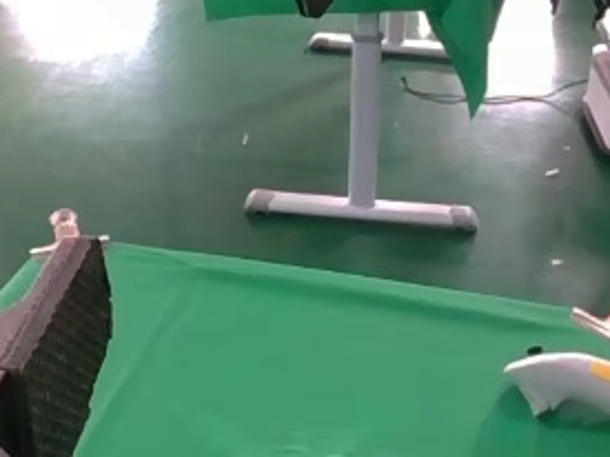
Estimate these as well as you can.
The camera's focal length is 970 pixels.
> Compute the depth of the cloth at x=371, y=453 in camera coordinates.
~746 mm
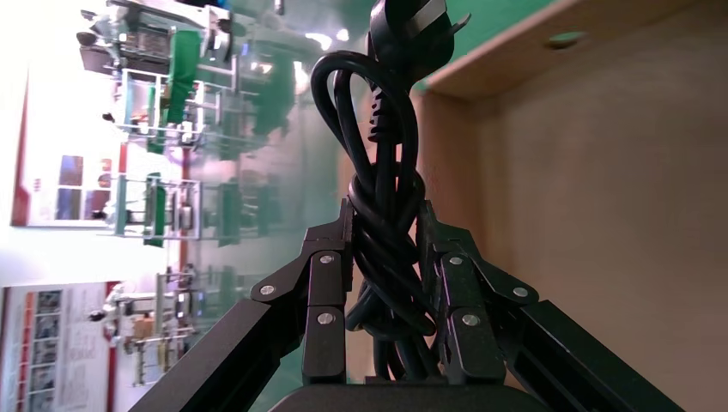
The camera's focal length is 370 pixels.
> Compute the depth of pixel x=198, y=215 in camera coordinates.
~5995 mm
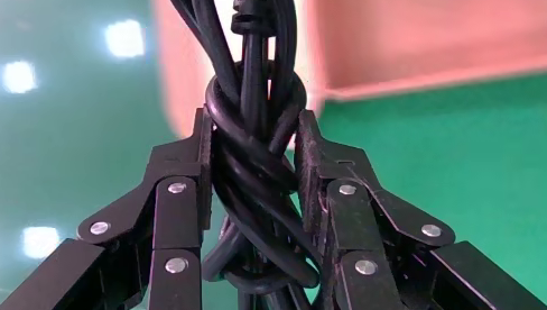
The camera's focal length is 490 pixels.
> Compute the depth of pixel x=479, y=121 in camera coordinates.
~421 mm
